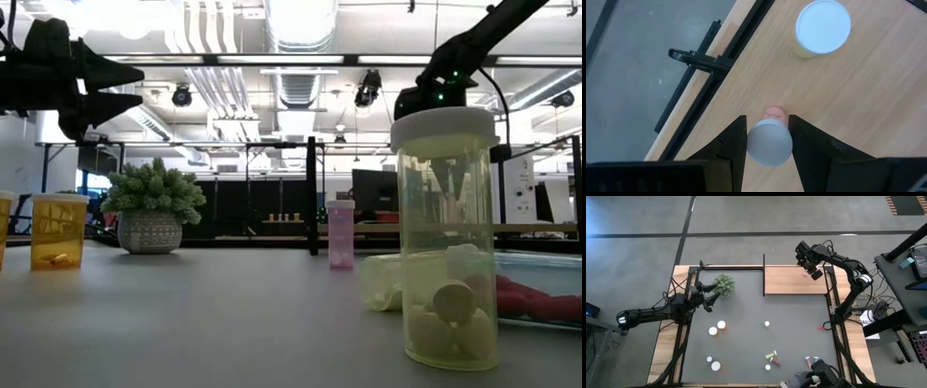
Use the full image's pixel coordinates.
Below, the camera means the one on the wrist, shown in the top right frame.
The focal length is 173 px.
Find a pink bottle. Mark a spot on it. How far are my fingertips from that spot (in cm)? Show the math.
Where the fingertips would meet: at (772, 124), depth ≈ 10.9 cm
Pink bottle: at (770, 140), depth ≈ 9.5 cm
Forward = object depth - fingertip depth = 9.5 - 10.9 = -1.4 cm
Right of the fingertips ≈ -0.2 cm
Down from the fingertips ≈ 0.6 cm
Total distance = √(forward² + right² + down²) = √((-1.4)² + (-0.2)² + 0.6²) = 1.5 cm
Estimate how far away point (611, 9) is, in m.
1.159
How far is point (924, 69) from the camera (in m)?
0.133
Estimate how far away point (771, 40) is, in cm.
14.9
